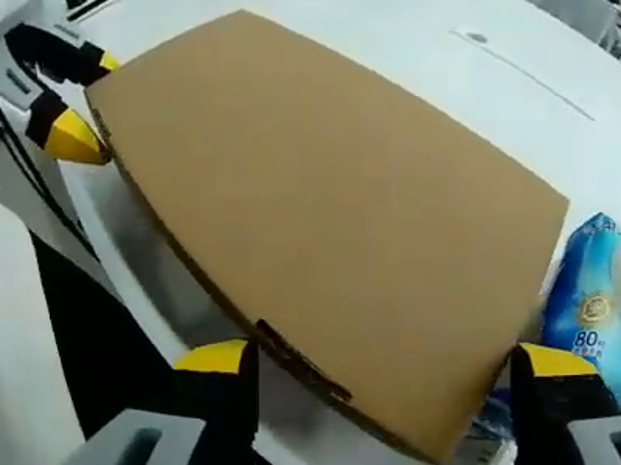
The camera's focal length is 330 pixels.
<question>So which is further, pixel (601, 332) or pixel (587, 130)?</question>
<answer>The more distant is pixel (587, 130).</answer>
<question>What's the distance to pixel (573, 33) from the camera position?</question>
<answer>Around 58.6 cm.</answer>
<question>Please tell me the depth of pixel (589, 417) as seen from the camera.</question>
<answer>Maybe 4.9 cm.</answer>
